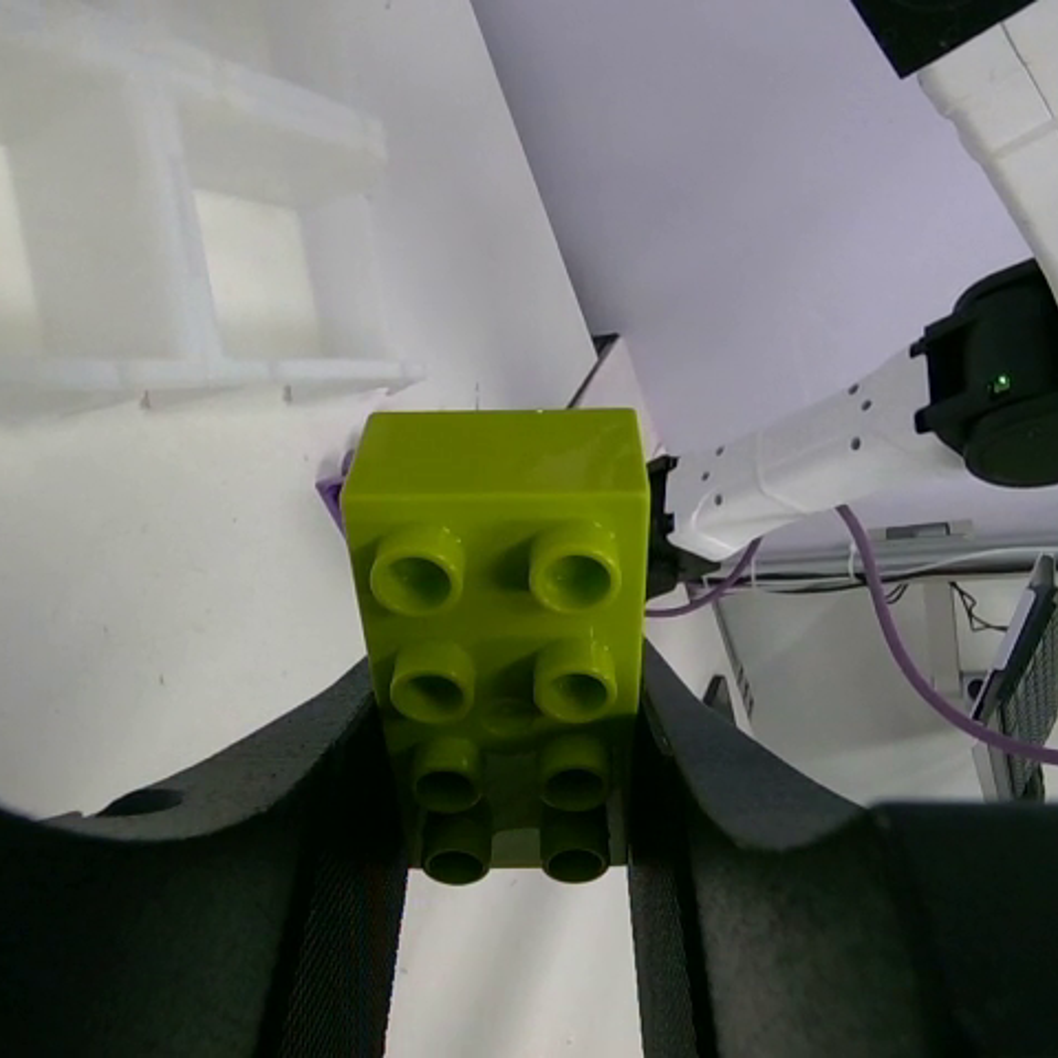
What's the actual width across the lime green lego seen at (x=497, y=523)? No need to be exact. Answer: 3 centimeters
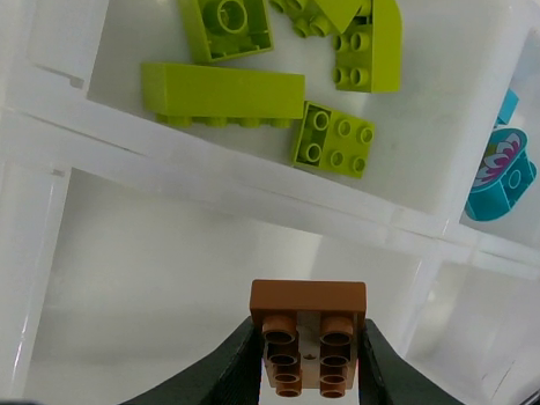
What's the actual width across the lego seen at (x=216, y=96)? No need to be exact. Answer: 2 centimeters
